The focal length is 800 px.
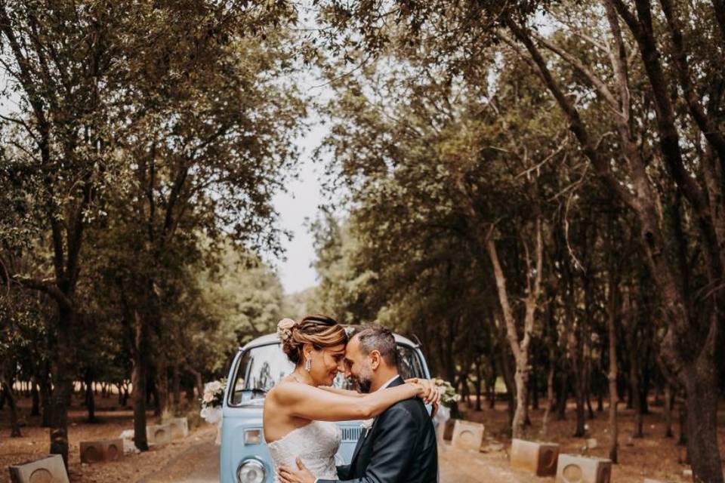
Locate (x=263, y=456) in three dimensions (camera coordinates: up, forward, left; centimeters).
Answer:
(-191, 707, 88)

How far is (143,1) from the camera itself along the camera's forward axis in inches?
426

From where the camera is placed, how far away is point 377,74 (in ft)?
68.6

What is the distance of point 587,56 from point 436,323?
15.9 meters

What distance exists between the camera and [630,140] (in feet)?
37.4

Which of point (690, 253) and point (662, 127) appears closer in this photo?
point (662, 127)

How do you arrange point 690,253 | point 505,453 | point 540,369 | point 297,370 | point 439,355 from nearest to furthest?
point 297,370 → point 505,453 → point 690,253 → point 439,355 → point 540,369

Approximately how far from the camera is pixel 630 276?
1013 inches

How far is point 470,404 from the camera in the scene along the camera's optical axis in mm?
49469

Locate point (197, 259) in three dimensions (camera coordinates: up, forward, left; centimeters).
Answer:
(-52, 2233, 461)

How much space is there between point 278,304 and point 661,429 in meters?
45.8

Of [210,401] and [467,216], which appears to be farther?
[467,216]

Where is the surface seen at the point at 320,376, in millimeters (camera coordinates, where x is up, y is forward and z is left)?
(-720, 4270, 224)

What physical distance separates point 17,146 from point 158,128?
8.76ft

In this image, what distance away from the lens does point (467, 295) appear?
29812 millimetres

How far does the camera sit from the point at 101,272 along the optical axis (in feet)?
62.3

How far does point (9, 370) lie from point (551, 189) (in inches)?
846

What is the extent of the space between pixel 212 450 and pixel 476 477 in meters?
8.10

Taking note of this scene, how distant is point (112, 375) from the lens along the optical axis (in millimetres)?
39781

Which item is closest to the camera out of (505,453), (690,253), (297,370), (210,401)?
(297,370)

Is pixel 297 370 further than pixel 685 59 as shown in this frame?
No

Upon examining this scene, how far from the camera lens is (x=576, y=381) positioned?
2620 centimetres

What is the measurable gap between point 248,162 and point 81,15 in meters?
7.97
